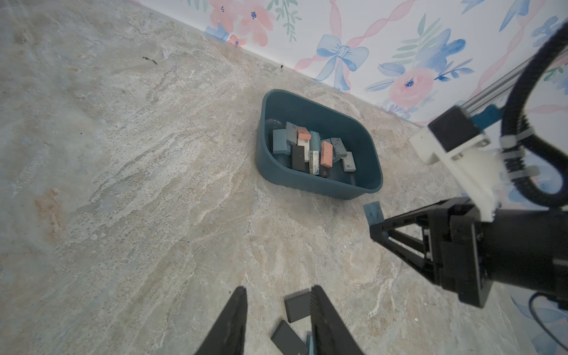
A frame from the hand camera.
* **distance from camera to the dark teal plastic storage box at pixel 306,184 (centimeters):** 32.5
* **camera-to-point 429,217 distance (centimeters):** 18.1
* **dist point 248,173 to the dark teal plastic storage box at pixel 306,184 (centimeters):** 9.8
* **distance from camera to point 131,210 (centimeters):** 24.2
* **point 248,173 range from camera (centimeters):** 33.2
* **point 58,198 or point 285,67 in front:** point 58,198
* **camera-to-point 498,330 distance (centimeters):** 42.9
